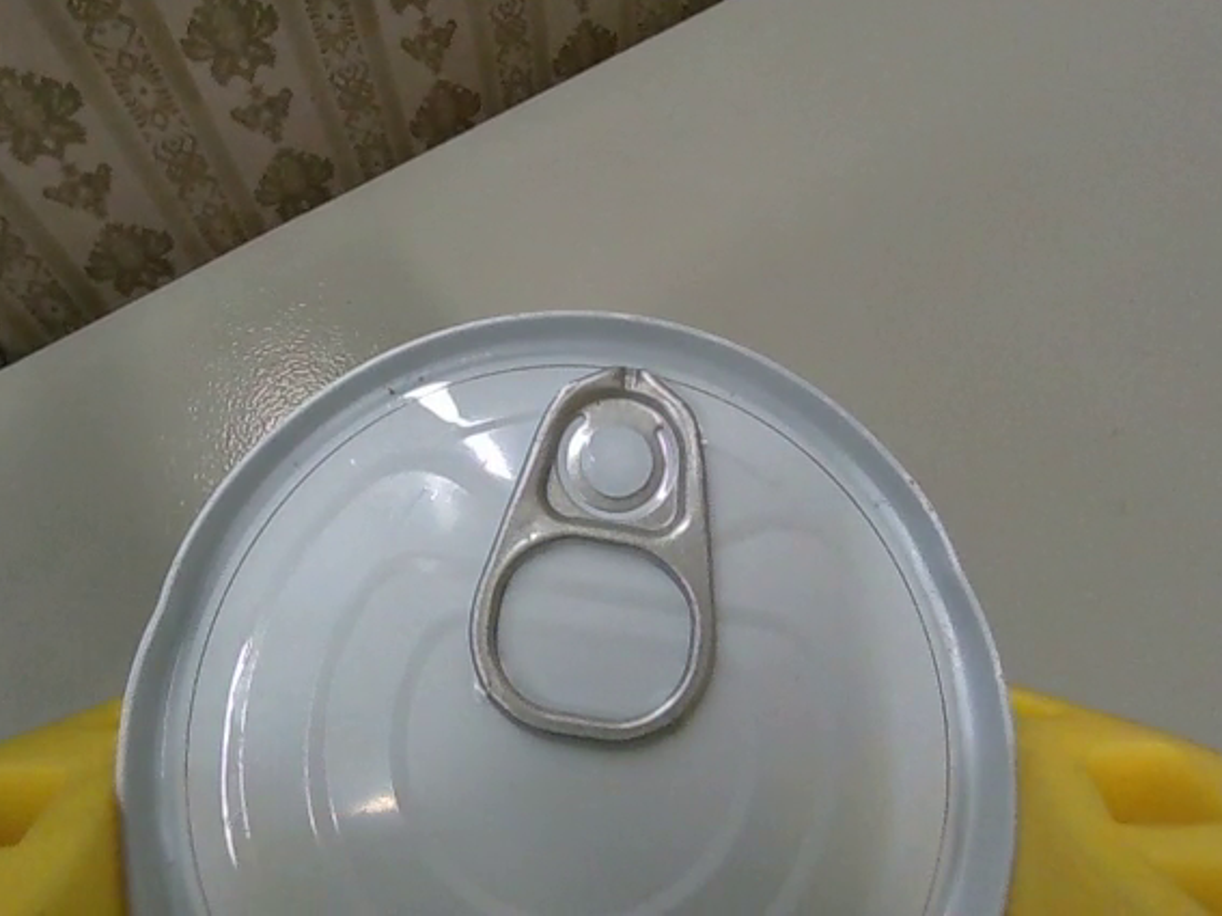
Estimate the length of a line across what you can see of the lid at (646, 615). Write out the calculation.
Real size ≈ 7.2 cm
Edge pixels: (156, 615), (979, 615)
Size in pixels = 979 - 156 = 823 px
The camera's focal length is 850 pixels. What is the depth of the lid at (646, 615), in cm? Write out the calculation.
Depth = focal length · real size / size in pixels = 850 · 7.2 / 823 = 7.4 cm
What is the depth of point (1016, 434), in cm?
16.2
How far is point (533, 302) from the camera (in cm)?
18.7
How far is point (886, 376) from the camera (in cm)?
17.1
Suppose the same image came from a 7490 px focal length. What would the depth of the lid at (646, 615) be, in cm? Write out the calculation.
Depth = focal length · real size / size in pixels = 7490 · 7.2 / 823 = 65.5 cm
